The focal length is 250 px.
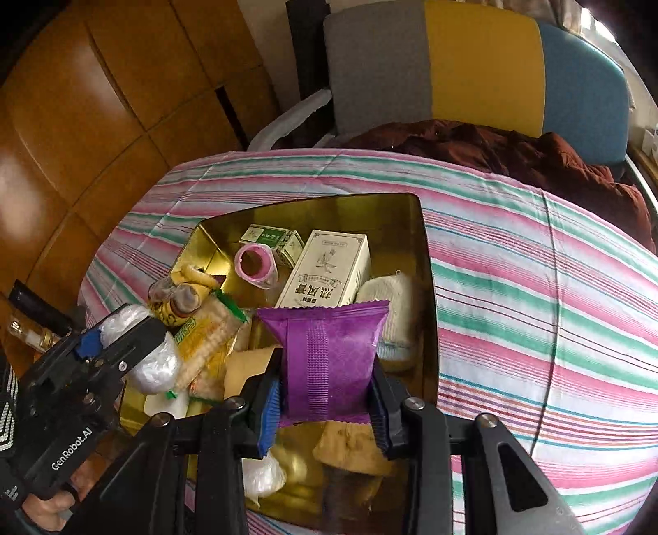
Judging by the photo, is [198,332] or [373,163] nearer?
[198,332]

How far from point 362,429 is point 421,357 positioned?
6.4 cm

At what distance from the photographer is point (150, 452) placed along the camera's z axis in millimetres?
49

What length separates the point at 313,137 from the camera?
3.071ft

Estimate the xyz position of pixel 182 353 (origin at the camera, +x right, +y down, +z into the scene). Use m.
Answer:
(-0.128, 0.060, 0.201)

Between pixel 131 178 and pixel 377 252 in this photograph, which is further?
pixel 131 178

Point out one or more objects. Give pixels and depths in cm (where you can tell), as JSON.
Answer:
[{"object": "bag", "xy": [152, 362], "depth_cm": 12.0}, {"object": "pale rolled cloth", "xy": [391, 313]}, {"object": "pink roller", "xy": [255, 261], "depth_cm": 22.8}, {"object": "purple packet", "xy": [329, 362], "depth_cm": 9.6}, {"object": "cream box", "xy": [325, 268], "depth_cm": 20.0}]

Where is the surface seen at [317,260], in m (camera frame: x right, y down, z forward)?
(-0.005, -0.022, 0.207)

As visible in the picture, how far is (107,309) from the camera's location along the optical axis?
36.0cm

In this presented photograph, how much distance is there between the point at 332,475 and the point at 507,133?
0.87m

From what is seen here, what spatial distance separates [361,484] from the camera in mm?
149

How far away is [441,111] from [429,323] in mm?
796

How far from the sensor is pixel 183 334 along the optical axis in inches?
8.37

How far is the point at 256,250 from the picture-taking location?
219mm

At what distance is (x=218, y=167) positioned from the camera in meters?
0.52

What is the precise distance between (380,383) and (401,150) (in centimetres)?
53.6

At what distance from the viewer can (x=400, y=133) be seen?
1.635 ft

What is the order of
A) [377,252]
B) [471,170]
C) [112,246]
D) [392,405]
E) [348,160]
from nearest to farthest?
[392,405], [377,252], [471,170], [348,160], [112,246]
